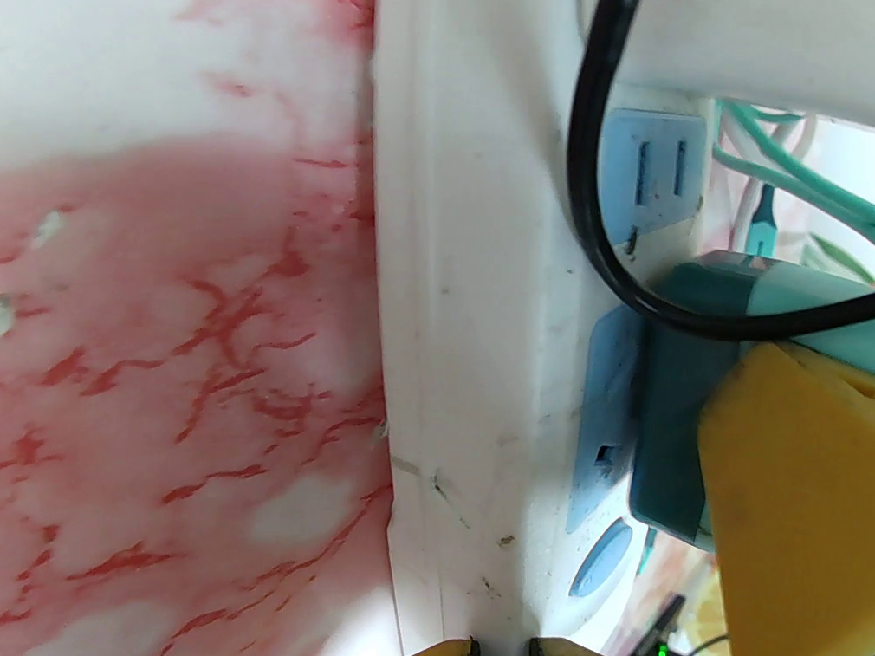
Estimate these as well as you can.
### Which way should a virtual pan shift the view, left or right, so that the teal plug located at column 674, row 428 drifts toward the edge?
Left

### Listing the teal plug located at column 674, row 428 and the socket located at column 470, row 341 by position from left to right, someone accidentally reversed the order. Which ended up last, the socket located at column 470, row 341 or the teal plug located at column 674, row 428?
The socket

